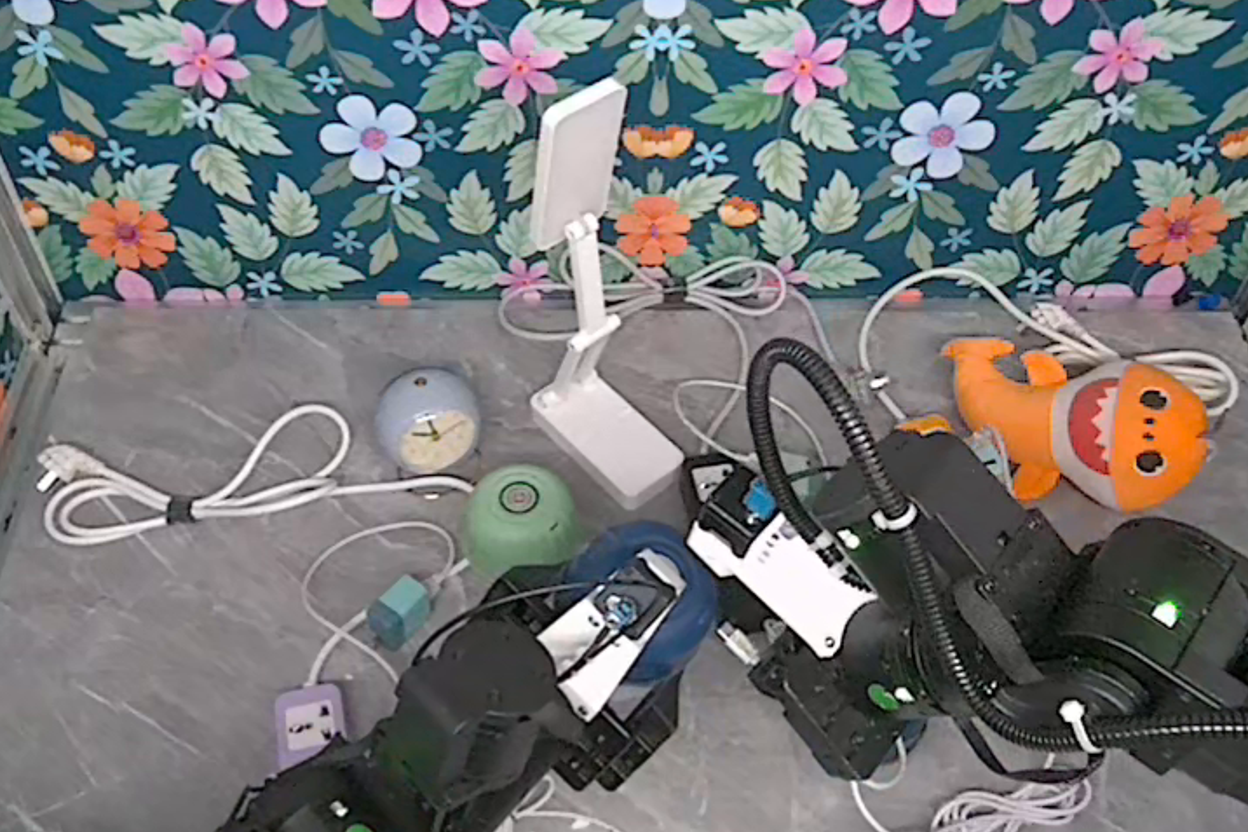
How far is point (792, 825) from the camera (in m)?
0.909
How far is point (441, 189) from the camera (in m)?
1.162
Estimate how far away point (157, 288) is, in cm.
125.2
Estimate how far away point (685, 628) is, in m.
0.700
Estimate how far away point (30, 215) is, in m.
1.181
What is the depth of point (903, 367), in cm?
117.7
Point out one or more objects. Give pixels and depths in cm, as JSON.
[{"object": "white purple strip cord", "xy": [298, 457], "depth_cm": 111.6}, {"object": "round blue alarm clock", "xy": [427, 419], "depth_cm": 104.3}, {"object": "white power strip cord", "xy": [1060, 330], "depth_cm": 117.9}]
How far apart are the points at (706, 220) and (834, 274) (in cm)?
14.5
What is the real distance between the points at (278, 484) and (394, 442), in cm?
11.4
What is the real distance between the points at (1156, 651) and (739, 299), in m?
0.811
